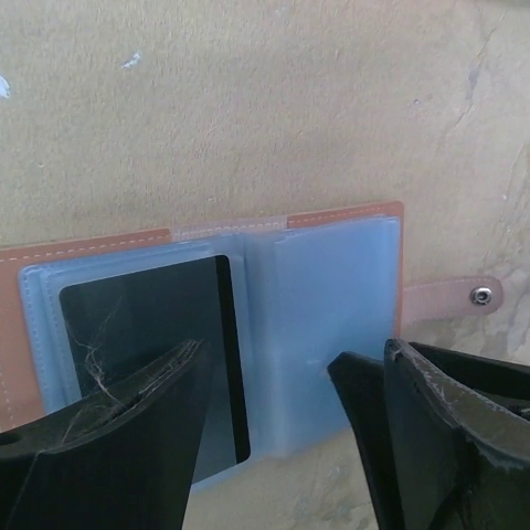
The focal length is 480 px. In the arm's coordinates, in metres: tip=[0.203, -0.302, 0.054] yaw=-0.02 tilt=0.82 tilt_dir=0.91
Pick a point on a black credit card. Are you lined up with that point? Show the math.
Black credit card: at (144, 320)
Spot straight below the gripper: (249, 320)
Gap right in the image ≈ -0.038 m
Gap up in the image ≈ 0.006 m
Image right, in the arm's axes = (cos(yaw), sin(yaw)) = (cos(-0.02), sin(-0.02)) = (1.000, -0.020)
Image up, in the arm's axes = (-sin(yaw), cos(yaw)) = (0.020, 1.000)
Move = gap right * image right + gap up * image up = -0.038 * (1.000, -0.020) + 0.006 * (0.020, 1.000) = (-0.038, 0.007) m
Target = tip + move = (0.203, -0.302) + (-0.038, 0.007) = (0.165, -0.295) m
Distance to move = sqrt((-0.038)^2 + 0.007^2) = 0.039 m
Lined up (within 0.02 m)? 0.039 >= 0.02, so no
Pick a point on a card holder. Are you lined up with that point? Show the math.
Card holder: at (331, 276)
Spot straight below the gripper: (249, 320)
Gap right in the image ≈ 0.034 m
Gap up in the image ≈ 0.013 m
Image right, in the arm's axes = (cos(yaw), sin(yaw)) = (cos(-0.02), sin(-0.02)) = (1.000, -0.020)
Image up, in the arm's axes = (-sin(yaw), cos(yaw)) = (0.020, 1.000)
Move = gap right * image right + gap up * image up = 0.034 * (1.000, -0.020) + 0.013 * (0.020, 1.000) = (0.034, 0.012) m
Target = tip + move = (0.203, -0.302) + (0.034, 0.012) = (0.237, -0.290) m
Distance to move = sqrt(0.034^2 + 0.012^2) = 0.036 m
Lined up (within 0.02 m)? 0.036 >= 0.02, so no
